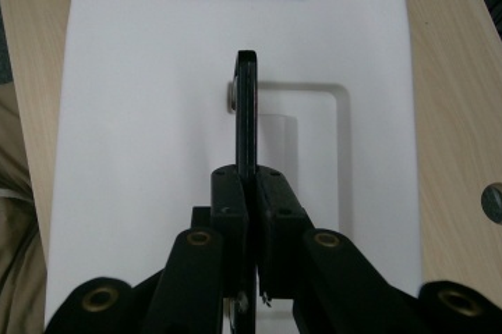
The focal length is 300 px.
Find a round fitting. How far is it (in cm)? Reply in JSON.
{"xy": [498, 202], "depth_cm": 35.4}
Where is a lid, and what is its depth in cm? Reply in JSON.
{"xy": [144, 125], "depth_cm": 14.5}
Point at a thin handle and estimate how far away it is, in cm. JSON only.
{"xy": [247, 105], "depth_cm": 9.3}
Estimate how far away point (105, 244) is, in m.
0.138
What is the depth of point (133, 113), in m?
0.146
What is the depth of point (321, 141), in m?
0.139
